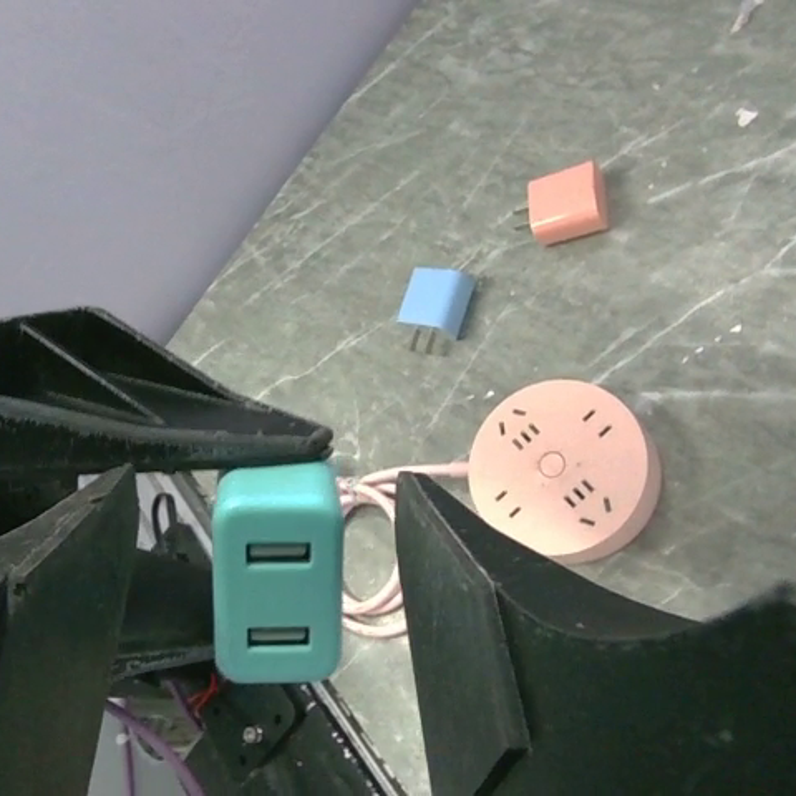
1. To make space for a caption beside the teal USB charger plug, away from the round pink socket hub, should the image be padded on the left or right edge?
left
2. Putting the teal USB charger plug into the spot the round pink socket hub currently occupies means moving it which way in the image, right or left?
right
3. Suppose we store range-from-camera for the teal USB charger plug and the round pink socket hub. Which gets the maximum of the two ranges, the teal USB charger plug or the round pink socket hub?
the round pink socket hub
